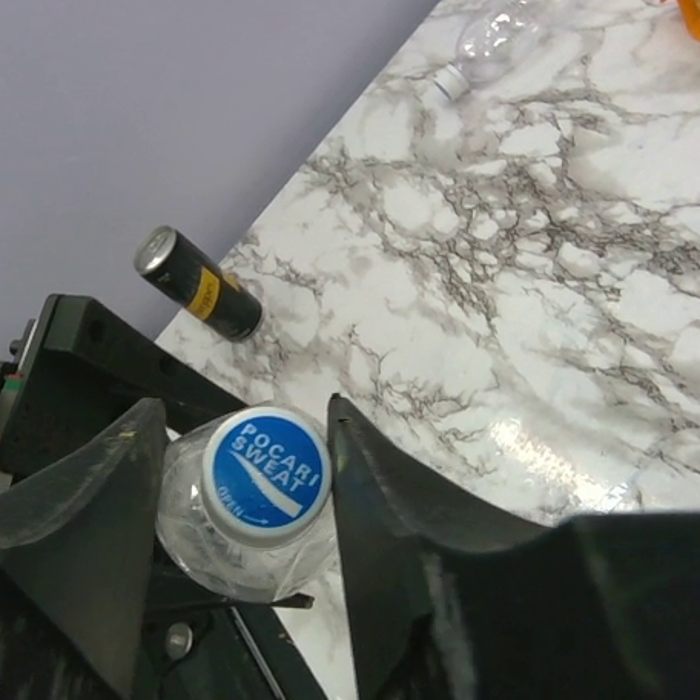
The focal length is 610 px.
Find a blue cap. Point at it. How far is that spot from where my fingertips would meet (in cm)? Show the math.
Where the fingertips would meet: pixel (243, 414), depth ≈ 14.9 cm
Blue cap: pixel (266, 461), depth ≈ 13.2 cm
Forward = object depth − fingertip depth = 13.2 − 14.9 = -1.7 cm
Right of the fingertips ≈ 0.6 cm
Down from the fingertips ≈ 0.8 cm
Straight-line distance = √(forward² + right² + down²) = √((-1.7)² + 0.6² + 0.8²) = 2.0 cm
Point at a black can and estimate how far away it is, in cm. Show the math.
Location: (169, 261)
Opposite edges: (183, 306), (215, 266)
Size in the image = √((215 − 183)² + (306 − 266)²) = 51 px
True size ≈ 5.0 cm
Depth = focal length × true size ÷ size in the image = 610 × 5.0 ÷ 51 = 59.8 cm
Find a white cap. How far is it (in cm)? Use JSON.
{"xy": [450, 79], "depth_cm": 60.6}
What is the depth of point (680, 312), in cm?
40.0
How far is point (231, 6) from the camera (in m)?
0.661
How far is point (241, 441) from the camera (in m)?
0.134
